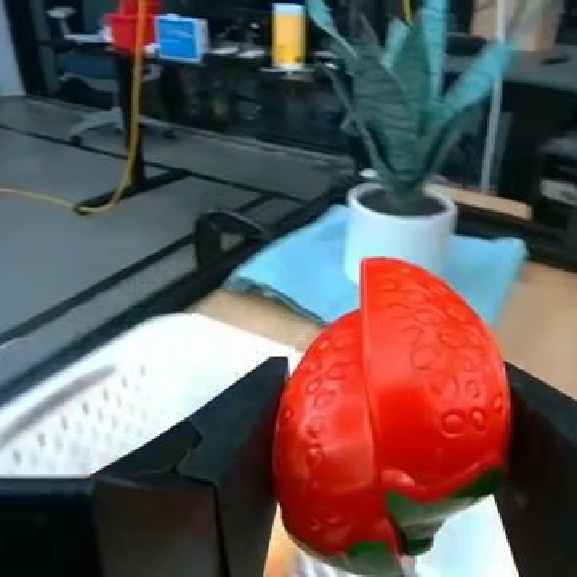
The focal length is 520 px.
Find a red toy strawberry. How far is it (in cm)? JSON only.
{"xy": [393, 407], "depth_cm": 7.1}
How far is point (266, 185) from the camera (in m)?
2.985
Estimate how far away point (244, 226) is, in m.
0.508
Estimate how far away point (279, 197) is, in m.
2.837
